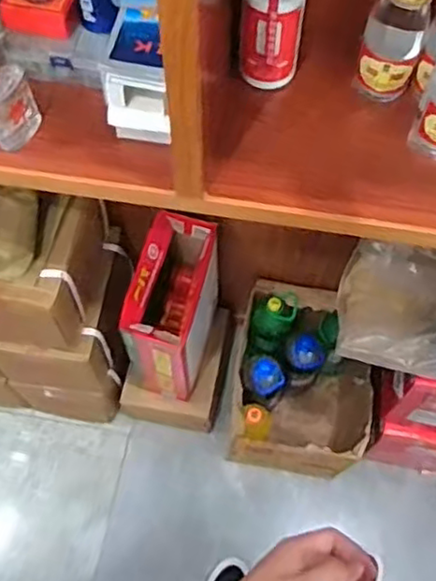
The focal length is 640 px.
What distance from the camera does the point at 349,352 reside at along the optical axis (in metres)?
1.133

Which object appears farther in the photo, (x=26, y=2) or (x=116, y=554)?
(x=116, y=554)

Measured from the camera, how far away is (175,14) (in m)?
0.506

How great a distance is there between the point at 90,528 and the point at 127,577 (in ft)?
0.473

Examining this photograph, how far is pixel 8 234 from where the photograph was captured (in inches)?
40.54

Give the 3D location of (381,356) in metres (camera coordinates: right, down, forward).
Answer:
(0.286, 0.113, 1.127)

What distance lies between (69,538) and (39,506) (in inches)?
4.19

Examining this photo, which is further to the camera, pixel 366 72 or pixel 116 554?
pixel 116 554

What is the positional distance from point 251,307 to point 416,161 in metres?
0.798

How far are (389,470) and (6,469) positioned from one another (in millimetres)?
953

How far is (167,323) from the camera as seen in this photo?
4.696 ft

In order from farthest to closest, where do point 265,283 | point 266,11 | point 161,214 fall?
point 265,283
point 161,214
point 266,11

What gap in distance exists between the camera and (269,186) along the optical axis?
0.798 metres

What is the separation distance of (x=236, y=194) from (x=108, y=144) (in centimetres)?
18.3

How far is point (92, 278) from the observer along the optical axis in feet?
4.287

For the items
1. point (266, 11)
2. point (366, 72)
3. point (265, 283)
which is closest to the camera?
point (266, 11)

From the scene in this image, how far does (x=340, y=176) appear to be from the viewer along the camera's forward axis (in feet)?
2.641

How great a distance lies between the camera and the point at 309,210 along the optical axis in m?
0.765

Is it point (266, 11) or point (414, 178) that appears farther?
point (414, 178)

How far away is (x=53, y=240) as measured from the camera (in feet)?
3.641

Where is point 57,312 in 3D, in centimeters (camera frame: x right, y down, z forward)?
(-27.4, 3.5, 111.2)

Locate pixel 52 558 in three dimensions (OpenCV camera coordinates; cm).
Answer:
(-38.8, 62.4, 158.8)

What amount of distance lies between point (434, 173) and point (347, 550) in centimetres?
47.8
